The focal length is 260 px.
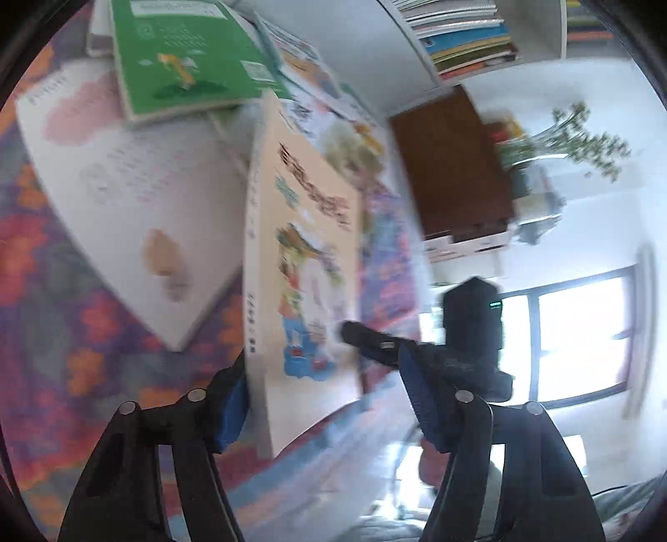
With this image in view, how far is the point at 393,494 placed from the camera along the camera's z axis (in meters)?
0.302

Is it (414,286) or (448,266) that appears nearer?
(414,286)

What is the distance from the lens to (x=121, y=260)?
11.3 centimetres

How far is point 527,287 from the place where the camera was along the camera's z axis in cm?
146.2

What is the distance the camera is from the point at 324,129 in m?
0.283

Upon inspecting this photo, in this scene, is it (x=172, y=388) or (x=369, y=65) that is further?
(x=369, y=65)

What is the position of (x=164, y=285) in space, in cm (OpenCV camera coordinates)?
(-10.1, 0.5, 13.4)

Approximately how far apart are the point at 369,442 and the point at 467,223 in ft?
1.596

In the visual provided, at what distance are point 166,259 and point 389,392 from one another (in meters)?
0.315

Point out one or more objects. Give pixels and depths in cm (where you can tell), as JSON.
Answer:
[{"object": "brown cabinet", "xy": [450, 166], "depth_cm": 52.3}, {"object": "white shelf", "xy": [563, 29]}, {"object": "green book", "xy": [183, 54]}, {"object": "white worksheet book", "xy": [138, 175], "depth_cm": 12.4}]

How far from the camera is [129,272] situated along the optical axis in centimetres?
11.7

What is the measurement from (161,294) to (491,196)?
1.976 feet

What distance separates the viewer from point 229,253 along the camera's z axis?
0.178 m

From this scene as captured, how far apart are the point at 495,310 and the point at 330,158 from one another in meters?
0.237

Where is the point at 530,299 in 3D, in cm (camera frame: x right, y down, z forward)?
(151.3, 16.1, 149.9)

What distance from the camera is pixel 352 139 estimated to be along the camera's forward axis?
34.7cm

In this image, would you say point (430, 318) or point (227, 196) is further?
point (430, 318)

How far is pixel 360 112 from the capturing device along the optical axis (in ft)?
1.312
